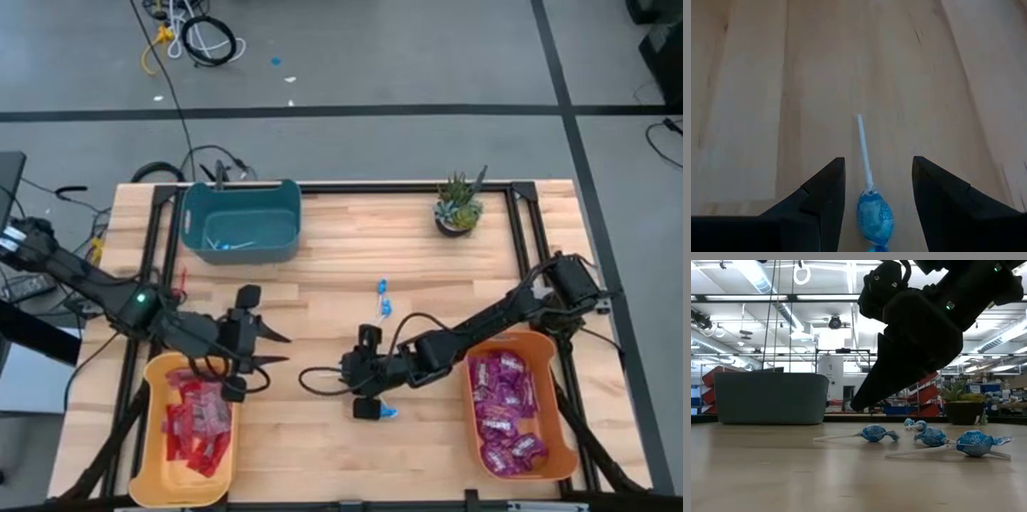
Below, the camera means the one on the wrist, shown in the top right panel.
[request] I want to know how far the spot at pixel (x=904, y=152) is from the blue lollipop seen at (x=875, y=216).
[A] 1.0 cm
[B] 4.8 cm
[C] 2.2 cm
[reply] B
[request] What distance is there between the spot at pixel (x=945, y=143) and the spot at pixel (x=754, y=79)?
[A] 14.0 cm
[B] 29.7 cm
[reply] A
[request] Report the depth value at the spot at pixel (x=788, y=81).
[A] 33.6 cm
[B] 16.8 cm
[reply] B
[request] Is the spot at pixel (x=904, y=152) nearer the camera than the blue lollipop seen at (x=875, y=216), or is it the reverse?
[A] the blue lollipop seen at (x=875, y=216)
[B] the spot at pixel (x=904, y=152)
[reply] A
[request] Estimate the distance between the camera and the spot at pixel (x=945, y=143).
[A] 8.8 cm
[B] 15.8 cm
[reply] B
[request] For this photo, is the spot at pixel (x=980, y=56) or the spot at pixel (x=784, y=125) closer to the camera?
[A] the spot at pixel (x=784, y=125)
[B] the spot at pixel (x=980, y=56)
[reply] A
